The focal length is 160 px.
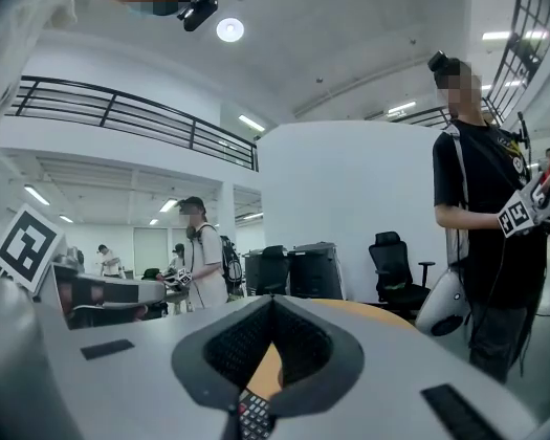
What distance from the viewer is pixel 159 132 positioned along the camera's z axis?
2.023 meters

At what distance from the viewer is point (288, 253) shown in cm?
196.8

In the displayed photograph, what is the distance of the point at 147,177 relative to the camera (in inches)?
96.81

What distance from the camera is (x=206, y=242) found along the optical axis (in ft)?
3.645

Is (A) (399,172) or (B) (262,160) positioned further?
(B) (262,160)

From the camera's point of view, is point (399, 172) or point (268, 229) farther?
point (268, 229)

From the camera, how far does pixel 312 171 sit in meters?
2.603

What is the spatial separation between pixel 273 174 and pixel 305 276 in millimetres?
2147

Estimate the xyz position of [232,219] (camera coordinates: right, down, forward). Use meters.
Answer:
(-0.763, -0.008, 2.749)

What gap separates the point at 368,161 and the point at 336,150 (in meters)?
0.547

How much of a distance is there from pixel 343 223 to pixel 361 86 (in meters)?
5.235

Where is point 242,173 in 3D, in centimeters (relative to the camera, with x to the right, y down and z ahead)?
(-66.2, -95.0, 311.0)

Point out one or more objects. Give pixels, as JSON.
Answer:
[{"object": "calculator", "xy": [253, 420]}]

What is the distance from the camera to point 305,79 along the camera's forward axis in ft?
13.342

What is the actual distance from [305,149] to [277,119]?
9.044ft

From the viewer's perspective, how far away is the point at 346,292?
2.107 m

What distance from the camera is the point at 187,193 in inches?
136.23

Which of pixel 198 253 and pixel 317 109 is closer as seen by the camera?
pixel 198 253
